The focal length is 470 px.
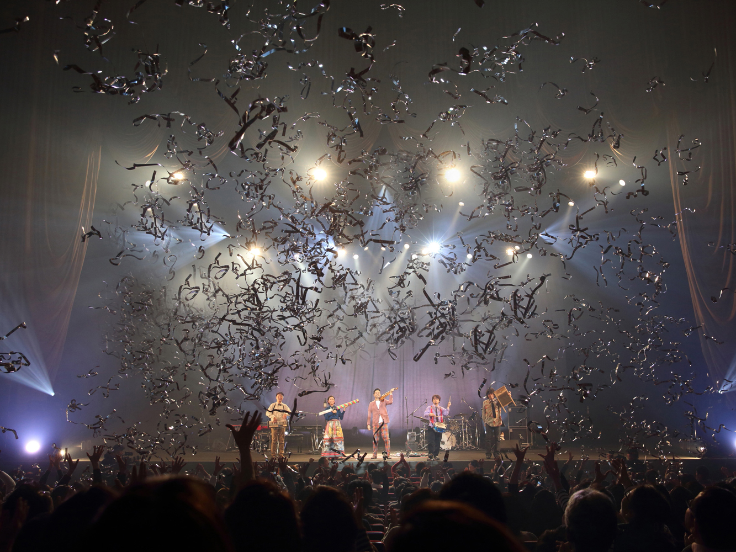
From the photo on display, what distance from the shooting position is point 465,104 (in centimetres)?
719

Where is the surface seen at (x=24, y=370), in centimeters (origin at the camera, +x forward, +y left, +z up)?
(1034, 730, -201)

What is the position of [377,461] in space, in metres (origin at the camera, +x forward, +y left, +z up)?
(10.47, -0.23, -4.11)

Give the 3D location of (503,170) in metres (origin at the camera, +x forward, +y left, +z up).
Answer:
(7.06, -2.06, 1.60)

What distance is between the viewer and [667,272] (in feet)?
38.9

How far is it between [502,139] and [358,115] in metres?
2.57

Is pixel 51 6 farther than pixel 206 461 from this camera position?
No

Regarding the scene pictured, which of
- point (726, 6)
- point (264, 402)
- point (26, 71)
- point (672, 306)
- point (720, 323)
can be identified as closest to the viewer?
point (726, 6)

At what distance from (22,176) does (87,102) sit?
1.90 m

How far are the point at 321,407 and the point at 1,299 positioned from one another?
9392mm

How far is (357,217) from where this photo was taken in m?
12.3

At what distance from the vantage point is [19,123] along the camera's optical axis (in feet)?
24.1

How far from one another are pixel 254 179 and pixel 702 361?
1224 cm

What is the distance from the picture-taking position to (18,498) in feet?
7.94

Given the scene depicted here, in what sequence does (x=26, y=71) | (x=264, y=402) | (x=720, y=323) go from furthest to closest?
(x=264, y=402)
(x=720, y=323)
(x=26, y=71)

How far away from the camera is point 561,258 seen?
14.1m

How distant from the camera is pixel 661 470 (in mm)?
7888

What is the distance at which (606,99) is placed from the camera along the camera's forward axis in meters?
7.08

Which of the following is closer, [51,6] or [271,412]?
[51,6]

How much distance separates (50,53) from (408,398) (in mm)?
12930

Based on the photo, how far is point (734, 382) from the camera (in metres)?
10.4

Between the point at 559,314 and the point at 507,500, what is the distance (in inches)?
506

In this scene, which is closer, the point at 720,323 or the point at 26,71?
the point at 26,71
